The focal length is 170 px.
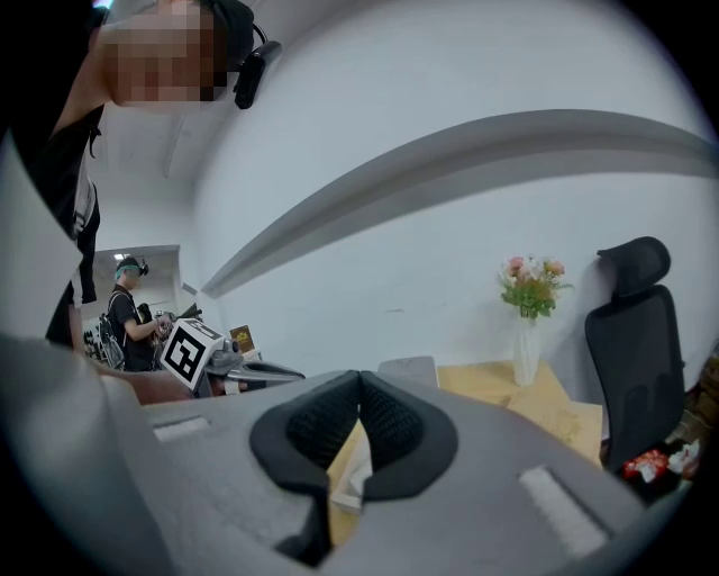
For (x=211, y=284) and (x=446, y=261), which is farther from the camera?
(x=211, y=284)

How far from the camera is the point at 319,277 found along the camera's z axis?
2.779ft

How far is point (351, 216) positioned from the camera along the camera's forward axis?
72.7cm

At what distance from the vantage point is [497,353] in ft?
1.663

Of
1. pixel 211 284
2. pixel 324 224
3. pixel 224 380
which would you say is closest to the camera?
pixel 224 380

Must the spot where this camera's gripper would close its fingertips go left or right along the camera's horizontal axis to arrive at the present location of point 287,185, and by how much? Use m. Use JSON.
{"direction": "left", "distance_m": 0.322}

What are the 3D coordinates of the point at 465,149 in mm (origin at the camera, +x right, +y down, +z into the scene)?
(384, -497, 452)

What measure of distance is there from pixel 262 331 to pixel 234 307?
508 mm

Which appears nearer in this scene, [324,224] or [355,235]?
[355,235]

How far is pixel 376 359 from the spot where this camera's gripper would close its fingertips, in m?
0.708

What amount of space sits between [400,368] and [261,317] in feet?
3.524

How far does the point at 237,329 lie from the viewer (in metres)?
1.209

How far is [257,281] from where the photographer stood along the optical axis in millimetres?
1128

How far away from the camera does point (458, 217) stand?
53.1 centimetres

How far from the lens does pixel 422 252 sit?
607mm

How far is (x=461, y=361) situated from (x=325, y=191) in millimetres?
857

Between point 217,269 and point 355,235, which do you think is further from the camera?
point 217,269

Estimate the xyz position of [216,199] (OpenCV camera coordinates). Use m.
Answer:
(-1.252, -0.759, 1.124)

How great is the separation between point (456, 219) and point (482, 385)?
1.868 feet

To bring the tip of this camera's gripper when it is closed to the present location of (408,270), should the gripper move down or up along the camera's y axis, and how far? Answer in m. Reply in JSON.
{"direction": "up", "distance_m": 0.115}

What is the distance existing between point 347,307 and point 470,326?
1.715 feet

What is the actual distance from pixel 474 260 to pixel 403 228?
0.940ft

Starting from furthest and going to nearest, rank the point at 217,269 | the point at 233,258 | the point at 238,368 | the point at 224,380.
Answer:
the point at 217,269 > the point at 233,258 > the point at 238,368 > the point at 224,380

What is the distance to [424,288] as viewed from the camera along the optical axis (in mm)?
620

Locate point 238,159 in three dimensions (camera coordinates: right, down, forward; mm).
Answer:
(-881, -930, 907)

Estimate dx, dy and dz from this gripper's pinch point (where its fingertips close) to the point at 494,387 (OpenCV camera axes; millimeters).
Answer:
(428, 261, 290)

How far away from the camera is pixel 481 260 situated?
1.686 ft
